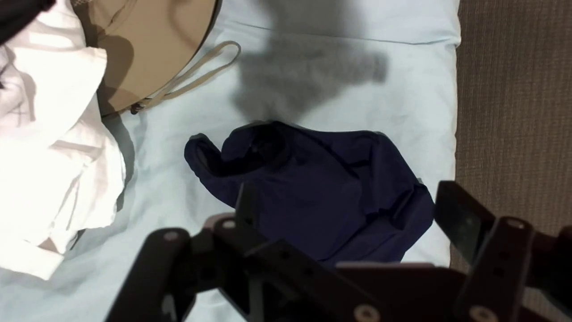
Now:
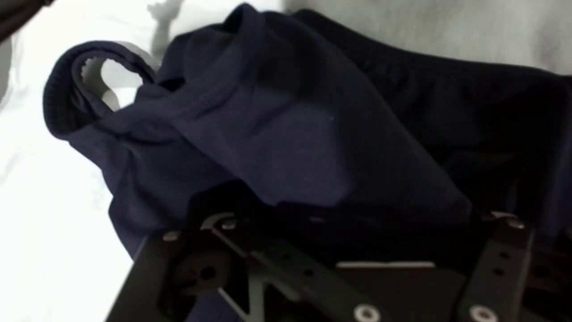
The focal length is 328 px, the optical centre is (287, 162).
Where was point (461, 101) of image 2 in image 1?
[342, 146]
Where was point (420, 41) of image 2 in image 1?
[322, 126]
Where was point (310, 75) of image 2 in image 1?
[287, 156]
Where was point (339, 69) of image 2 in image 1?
[296, 152]
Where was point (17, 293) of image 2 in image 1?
hidden
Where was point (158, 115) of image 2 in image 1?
[235, 179]
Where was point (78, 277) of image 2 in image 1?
hidden
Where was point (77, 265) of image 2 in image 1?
hidden
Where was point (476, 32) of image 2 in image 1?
[343, 120]
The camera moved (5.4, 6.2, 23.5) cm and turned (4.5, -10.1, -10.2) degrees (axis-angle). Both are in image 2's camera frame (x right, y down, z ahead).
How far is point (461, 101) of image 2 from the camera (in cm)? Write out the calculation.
In image 1: (342, 146)
Lens distortion: small
With the camera's turn undone = (342, 146) rotated by (-4.5, 10.1, 10.2) degrees = (403, 187)
Shift in y = 187 - 101 = 86 px
Pixels from centre = 187 - 162 = 25 px
Depth = (focal length * move down - pixels from centre * move ahead) / shift = (328 * 6.2 - 25 * 23.5) / 86 = (2033.6 - 587.5) / 86 = 1446.1 / 86 = 16.8 cm
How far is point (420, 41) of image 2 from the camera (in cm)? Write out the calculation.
In image 1: (322, 126)
Lens distortion: small
With the camera's turn undone = (322, 126) rotated by (-4.5, 10.1, 10.2) degrees = (385, 163)
Shift in y = 163 - 41 = 122 px
Pixels from centre = 163 - 162 = 1 px
Depth = (focal length * move down - pixels from centre * move ahead) / shift = (328 * 6.2 - 1 * 23.5) / 122 = (2033.6 - 23.5) / 122 = 2010.1 / 122 = 16.5 cm
